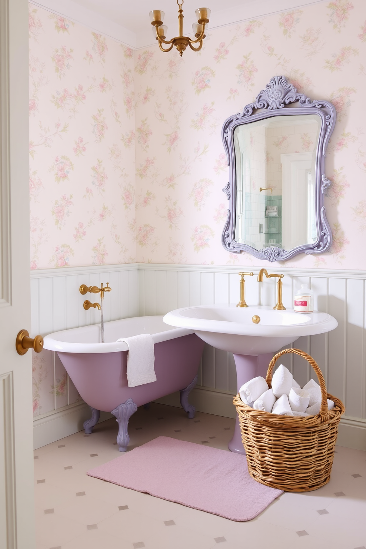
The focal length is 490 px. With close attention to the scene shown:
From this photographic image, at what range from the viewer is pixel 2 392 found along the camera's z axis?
1209mm

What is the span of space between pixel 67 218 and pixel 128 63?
1314 millimetres

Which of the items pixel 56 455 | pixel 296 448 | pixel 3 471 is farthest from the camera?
pixel 56 455

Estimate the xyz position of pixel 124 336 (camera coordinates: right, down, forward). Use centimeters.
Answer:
(-40, 42, 337)

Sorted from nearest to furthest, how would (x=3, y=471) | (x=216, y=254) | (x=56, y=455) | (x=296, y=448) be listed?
(x=3, y=471) < (x=296, y=448) < (x=56, y=455) < (x=216, y=254)

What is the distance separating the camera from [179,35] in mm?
2350

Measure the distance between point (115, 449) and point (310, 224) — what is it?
5.67 feet

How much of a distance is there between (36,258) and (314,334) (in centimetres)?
165

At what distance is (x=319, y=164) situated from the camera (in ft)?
9.34

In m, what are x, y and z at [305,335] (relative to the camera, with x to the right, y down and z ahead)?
(0.60, 0.30, 2.42)

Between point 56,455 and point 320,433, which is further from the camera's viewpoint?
point 56,455

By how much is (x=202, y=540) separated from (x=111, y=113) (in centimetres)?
271

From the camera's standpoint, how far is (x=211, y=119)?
329 centimetres

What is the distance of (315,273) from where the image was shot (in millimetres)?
2917

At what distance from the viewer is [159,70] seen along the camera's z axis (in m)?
3.51

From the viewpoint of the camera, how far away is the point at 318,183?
287cm

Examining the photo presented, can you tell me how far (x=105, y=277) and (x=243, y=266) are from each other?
96cm

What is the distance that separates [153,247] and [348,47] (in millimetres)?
1812

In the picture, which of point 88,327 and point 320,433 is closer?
point 320,433

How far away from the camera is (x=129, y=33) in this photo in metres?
3.49

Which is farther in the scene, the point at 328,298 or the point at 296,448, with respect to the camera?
the point at 328,298

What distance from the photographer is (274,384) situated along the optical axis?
239 cm

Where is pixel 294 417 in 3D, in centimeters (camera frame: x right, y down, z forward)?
(50, 64, 220)
